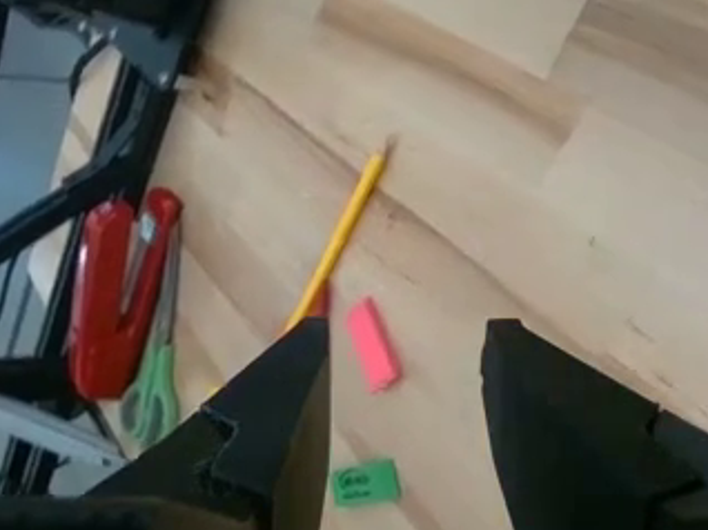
Hit the red stapler from its left side, as seen in the image: would it move toward the picture's middle? -> yes
To hold on to the red stapler for as long as possible while panning, which way should the camera go, right or left? -> left
